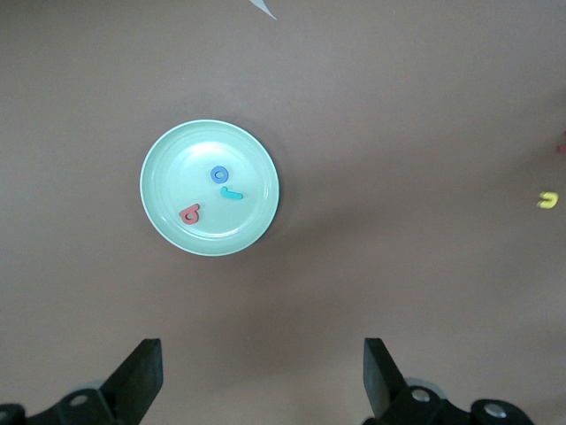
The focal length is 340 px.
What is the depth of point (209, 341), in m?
0.576
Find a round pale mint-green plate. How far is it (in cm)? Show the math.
Position in the image: (187, 164)
Edges: (160, 138), (258, 237)
Size in pixels = sqrt((258 - 160)^2 + (237 - 138)^2) = 139 px
Physical size ≈ 19.7 cm
Distance from the camera = focal length * physical size / size in pixels = 340 * 19.7 / 139 = 48.2 cm
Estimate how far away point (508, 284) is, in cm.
57.5
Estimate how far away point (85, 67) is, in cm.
46.8
